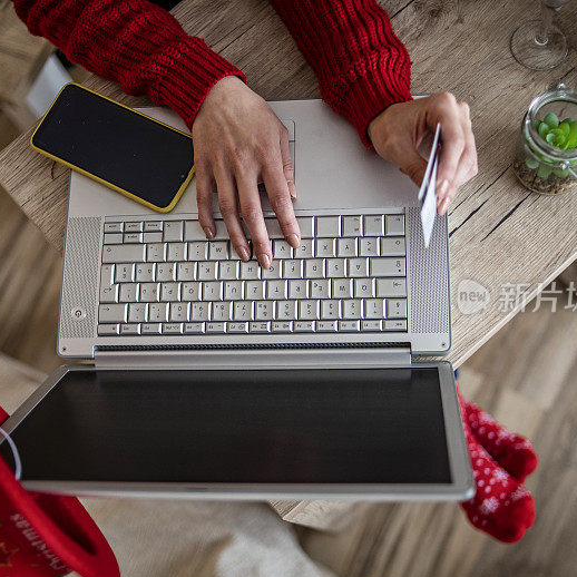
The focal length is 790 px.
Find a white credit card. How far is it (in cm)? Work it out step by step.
Location: (430, 189)
Edges: (426, 246), (438, 124)
Size in pixels = sqrt((438 - 426)^2 + (246 - 124)^2) = 123 px
True size: about 9.3 cm
Depth = focal length * true size / size in pixels = 790 * 9.3 / 123 = 59.7 cm
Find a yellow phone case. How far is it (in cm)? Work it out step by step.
Location: (105, 181)
Edges: (45, 114), (183, 194)
Size in pixels = sqrt((183 - 45)^2 + (194 - 114)^2) = 160 px
True size: about 14.2 cm
Depth = focal length * true size / size in pixels = 790 * 14.2 / 160 = 70.1 cm
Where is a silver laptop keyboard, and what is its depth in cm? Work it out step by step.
Location: (246, 291)
Edges: (101, 282), (404, 275)
Size in pixels = sqrt((404 - 101)^2 + (282 - 275)^2) = 303 px
True size: about 25.5 cm
Depth = focal length * true size / size in pixels = 790 * 25.5 / 303 = 66.5 cm
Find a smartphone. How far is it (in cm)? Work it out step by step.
Location: (117, 147)
Edges: (45, 114), (189, 181)
Size in pixels = sqrt((189 - 45)^2 + (181 - 114)^2) = 159 px
True size: about 14.5 cm
Depth = focal length * true size / size in pixels = 790 * 14.5 / 159 = 72.0 cm
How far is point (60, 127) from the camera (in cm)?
72.8
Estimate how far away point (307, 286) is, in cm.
65.8
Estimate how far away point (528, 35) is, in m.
0.731
